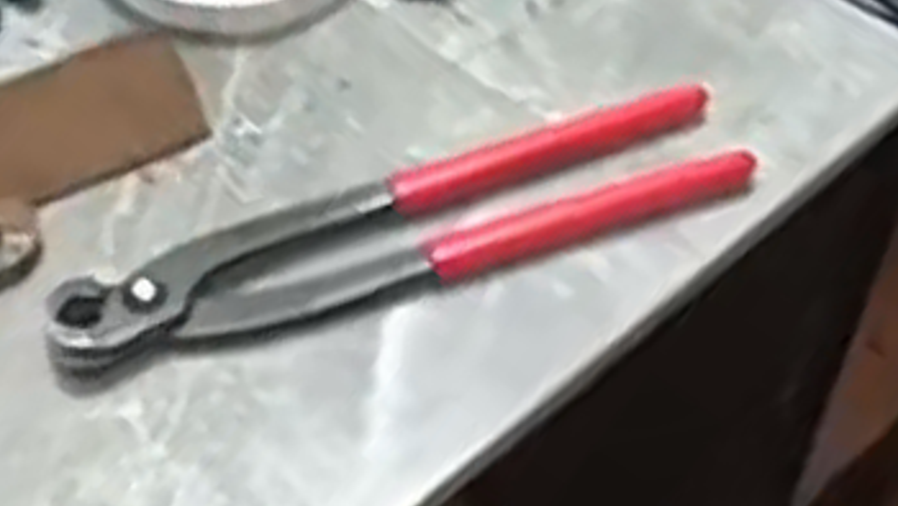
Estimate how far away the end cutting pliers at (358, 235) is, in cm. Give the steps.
Edge pixels: (51, 364), (754, 151)
Physical size parallel to the image plane ≈ 20.0 cm
Size in the image = √((754 − 51)² + (364 − 151)²) = 735 px
Focal length ≈ 1780 px
Depth = focal length × physical size / size in the image = 1780 × 20.0 / 735 = 48.4 cm
